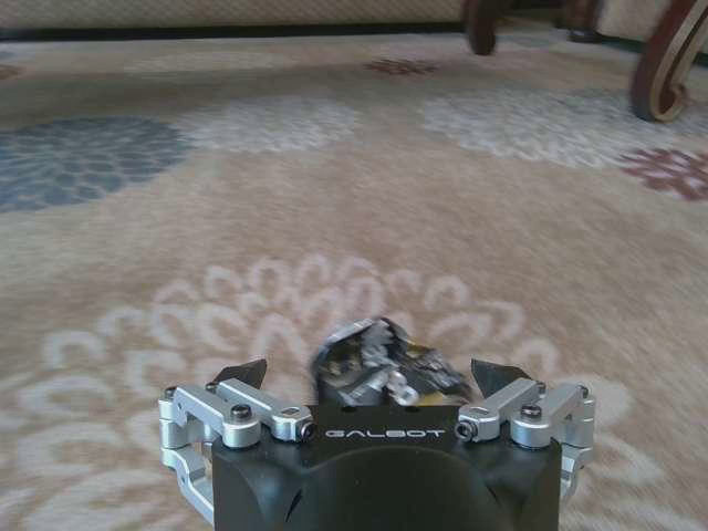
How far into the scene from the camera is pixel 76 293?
379 mm

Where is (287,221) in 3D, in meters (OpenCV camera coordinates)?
(-0.069, -0.053, 0.485)

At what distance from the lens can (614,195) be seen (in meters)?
0.546

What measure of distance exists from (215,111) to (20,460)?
706 mm

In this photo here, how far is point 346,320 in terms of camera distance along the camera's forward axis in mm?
357

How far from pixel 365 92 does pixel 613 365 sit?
31.24 inches

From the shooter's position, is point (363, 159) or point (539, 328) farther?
point (363, 159)

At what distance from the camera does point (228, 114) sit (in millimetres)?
809

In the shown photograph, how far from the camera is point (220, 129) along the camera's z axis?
737 mm

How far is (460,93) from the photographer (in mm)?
942

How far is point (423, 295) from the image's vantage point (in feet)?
1.254

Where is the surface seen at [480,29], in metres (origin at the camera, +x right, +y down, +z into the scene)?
(0.400, -0.725, 1.293)

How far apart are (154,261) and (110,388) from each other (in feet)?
0.508

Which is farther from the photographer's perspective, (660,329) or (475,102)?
(475,102)

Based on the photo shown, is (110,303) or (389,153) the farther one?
(389,153)

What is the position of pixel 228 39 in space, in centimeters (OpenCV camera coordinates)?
(-43.0, -82.5, 153.7)

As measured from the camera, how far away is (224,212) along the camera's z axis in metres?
0.501

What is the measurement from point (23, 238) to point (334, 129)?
1.558 ft

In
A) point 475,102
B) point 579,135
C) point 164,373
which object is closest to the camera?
point 164,373

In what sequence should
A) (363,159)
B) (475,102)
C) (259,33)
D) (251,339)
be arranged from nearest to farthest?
1. (251,339)
2. (363,159)
3. (475,102)
4. (259,33)

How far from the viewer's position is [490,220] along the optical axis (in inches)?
19.37

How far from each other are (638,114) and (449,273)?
26.38 inches

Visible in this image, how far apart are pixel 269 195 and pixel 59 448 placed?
35.0 cm
